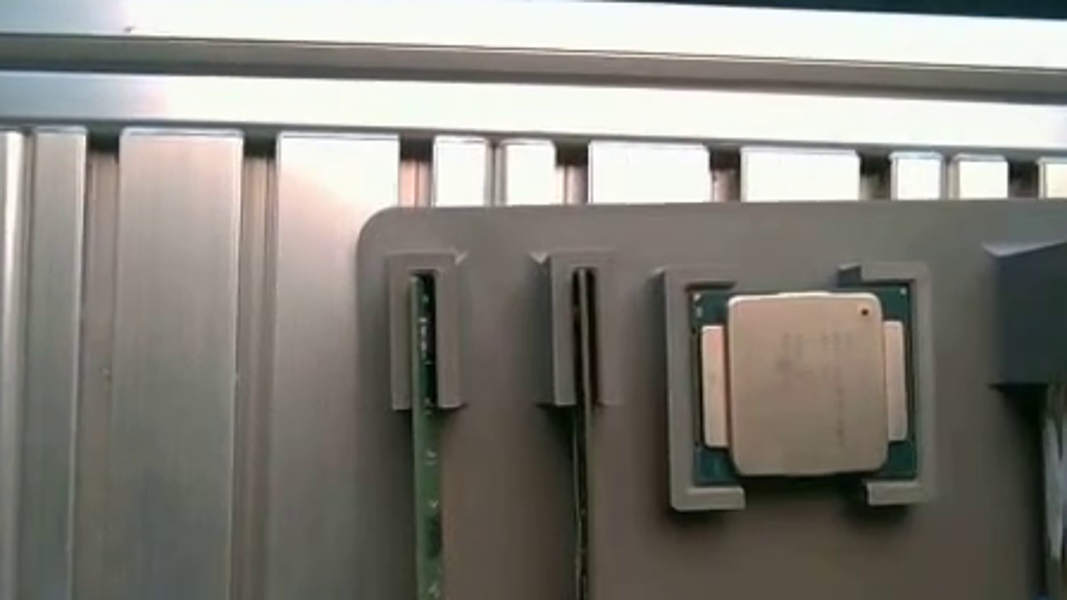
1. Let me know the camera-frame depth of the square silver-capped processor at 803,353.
About 0.220 meters from the camera.
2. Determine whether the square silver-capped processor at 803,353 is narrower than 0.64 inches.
No
